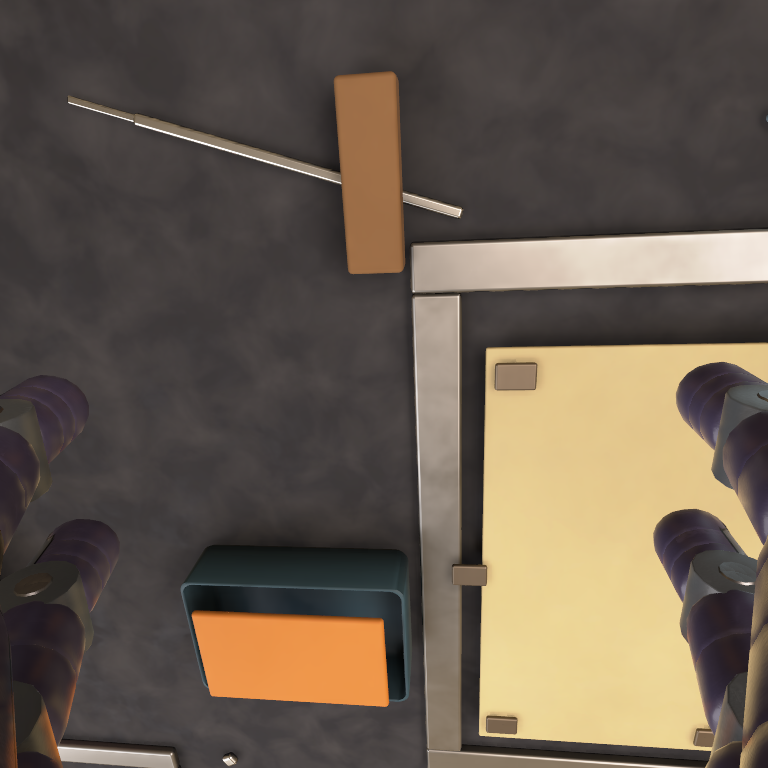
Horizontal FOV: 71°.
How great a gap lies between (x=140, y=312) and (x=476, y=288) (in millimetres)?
245

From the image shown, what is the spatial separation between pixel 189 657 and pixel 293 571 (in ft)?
0.637

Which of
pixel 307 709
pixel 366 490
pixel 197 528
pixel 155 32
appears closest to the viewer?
pixel 155 32

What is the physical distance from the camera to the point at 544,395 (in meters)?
0.371

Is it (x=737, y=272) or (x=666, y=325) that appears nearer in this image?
(x=737, y=272)

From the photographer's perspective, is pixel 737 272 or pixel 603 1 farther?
pixel 737 272

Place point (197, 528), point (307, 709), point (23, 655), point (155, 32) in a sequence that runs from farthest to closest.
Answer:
point (307, 709) → point (197, 528) → point (155, 32) → point (23, 655)

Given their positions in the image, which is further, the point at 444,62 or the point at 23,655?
the point at 444,62

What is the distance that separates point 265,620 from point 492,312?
28.5 centimetres

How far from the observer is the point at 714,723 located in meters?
0.103

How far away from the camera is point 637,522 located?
401mm

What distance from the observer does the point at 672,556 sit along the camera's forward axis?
0.474 feet

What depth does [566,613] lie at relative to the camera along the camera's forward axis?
1.440 feet

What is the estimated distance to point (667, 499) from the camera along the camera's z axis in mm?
391

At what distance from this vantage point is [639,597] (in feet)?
1.396

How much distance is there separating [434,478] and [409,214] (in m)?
0.195

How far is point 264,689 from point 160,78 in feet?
1.486

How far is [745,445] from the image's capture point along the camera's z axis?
0.103 m

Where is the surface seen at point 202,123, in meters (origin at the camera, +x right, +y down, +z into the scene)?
(-0.116, -0.167, 0.346)

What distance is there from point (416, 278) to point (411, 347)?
0.053 metres

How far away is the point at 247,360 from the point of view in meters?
0.405

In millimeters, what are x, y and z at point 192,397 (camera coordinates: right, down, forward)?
(-150, 11, 421)

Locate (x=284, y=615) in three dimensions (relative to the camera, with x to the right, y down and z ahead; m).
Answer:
(-0.076, 0.176, 0.409)
